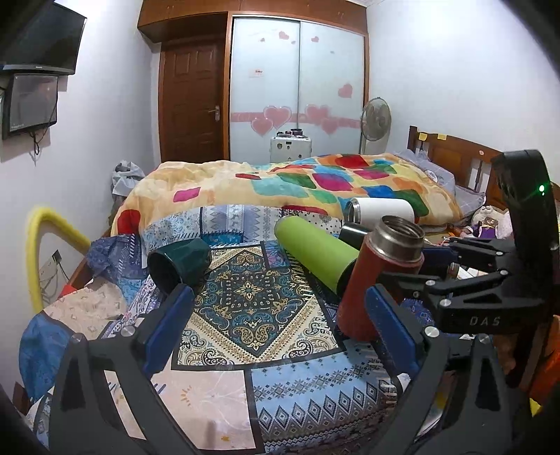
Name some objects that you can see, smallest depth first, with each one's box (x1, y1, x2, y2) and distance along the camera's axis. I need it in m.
dark green cup: [147, 238, 211, 295]; 0.254 m
green cylindrical bottle: [275, 216, 359, 295]; 0.268 m
white tumbler: [344, 198, 414, 230]; 0.372 m
colorful blanket: [112, 154, 461, 235]; 0.826 m
electric fan: [359, 97, 391, 154]; 1.622 m
white suitcase: [270, 136, 312, 163]; 1.767 m
white sliding wardrobe: [230, 17, 364, 164]; 1.774 m
wooden door: [159, 37, 224, 163]; 2.281 m

